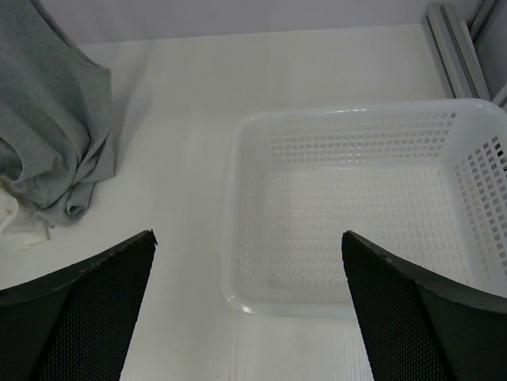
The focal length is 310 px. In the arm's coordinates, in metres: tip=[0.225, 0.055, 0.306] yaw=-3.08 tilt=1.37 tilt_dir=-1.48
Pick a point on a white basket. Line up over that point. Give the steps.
White basket: at (405, 175)
Spot straight below the gripper: (274, 302)
Error right in the image ≈ 0.201 m
Error up in the image ≈ 0.193 m
Image right, in the arm's axes = (cos(yaw), sin(yaw)) = (cos(-3.08), sin(-3.08)) = (-0.998, -0.062)
Image up, in the arm's axes = (-sin(yaw), cos(yaw)) = (0.062, -0.998)
Move = error right × image right + error up × image up = 0.201 × (-0.998, -0.062) + 0.193 × (0.062, -0.998) = (-0.189, -0.205) m
Goal = tip + move = (0.225, 0.055) + (-0.189, -0.205) = (0.036, -0.150) m
Length of the move = √((-0.189)² + (-0.205)²) = 0.279 m
Already lined up (within 0.02 m)? 0.279 ≥ 0.02, so no
